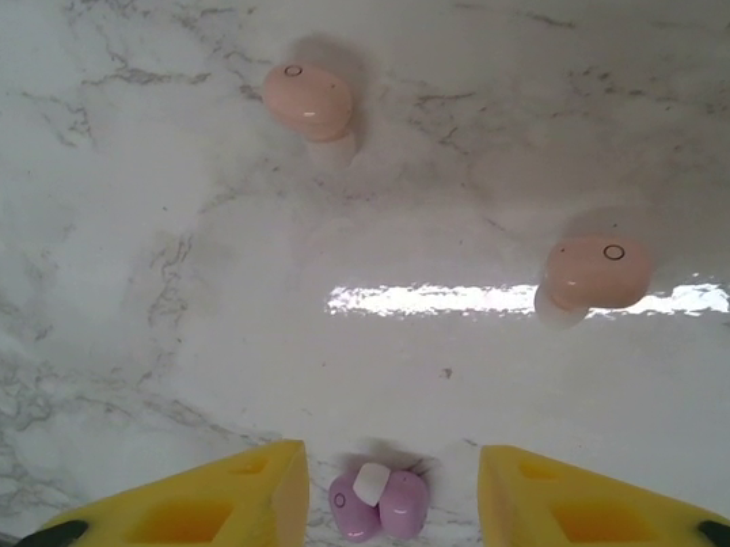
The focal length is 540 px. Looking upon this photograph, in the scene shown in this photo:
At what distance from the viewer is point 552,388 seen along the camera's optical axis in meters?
0.137

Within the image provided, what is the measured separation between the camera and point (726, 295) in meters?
0.111

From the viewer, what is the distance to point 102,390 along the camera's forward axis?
0.735ft

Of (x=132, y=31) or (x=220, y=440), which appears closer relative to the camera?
(x=132, y=31)

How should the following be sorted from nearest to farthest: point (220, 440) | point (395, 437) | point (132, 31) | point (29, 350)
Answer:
point (132, 31)
point (395, 437)
point (220, 440)
point (29, 350)

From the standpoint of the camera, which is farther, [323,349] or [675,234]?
[323,349]

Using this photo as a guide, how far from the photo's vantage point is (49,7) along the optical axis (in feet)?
0.510

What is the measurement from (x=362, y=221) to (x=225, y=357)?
7.7 cm

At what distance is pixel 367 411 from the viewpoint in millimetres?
168

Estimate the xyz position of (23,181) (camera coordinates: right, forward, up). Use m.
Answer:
(-0.119, 0.191, 0.032)

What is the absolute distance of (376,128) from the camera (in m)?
0.129

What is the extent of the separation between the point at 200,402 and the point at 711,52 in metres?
0.186

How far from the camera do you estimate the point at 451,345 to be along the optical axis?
0.476ft

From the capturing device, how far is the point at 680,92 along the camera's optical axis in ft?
0.327

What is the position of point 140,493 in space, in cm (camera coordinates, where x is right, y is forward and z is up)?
(-3.0, 7.2, -2.9)

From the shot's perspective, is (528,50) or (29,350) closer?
(528,50)

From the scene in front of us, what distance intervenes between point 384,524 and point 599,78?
0.462 feet

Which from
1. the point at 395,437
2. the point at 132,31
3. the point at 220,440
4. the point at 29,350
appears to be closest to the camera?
the point at 132,31

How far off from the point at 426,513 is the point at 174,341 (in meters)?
0.104

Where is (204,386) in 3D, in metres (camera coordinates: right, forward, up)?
(-0.058, 0.196, -0.040)

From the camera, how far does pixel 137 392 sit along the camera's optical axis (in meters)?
0.215

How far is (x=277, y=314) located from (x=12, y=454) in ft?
0.677
